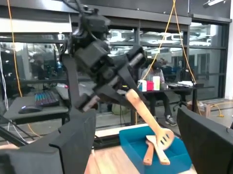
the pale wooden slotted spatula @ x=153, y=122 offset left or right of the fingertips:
Right 0.039 m
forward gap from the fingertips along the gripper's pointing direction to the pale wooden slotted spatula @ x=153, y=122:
0.140 m
